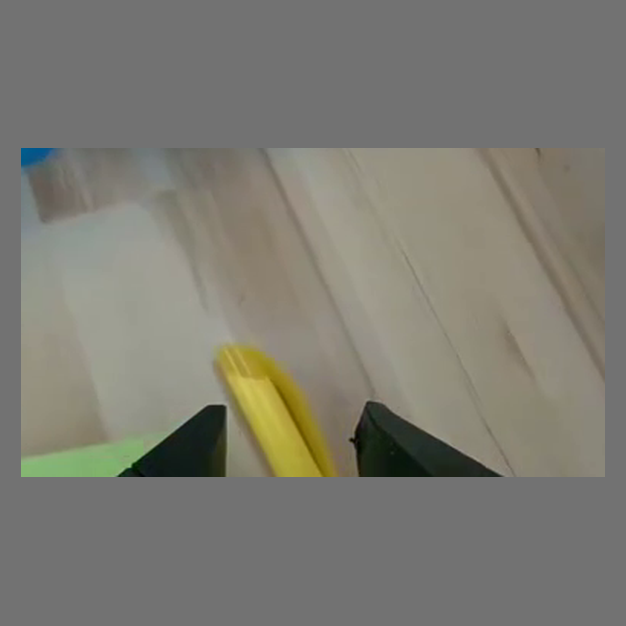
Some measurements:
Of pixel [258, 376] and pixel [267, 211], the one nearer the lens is pixel [258, 376].
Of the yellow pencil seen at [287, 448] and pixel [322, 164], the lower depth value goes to the yellow pencil seen at [287, 448].
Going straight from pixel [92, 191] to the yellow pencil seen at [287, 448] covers 10.4 cm.
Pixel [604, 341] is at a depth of 17.8 cm.
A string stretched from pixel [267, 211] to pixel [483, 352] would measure 8.4 cm.
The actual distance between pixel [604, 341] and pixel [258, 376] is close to 11.9 cm.
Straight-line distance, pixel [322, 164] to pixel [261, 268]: 4.8 cm.
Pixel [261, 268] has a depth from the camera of 16.0 cm.
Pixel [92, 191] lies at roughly 15.7 cm from the camera.
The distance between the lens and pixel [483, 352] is 16.6 cm.
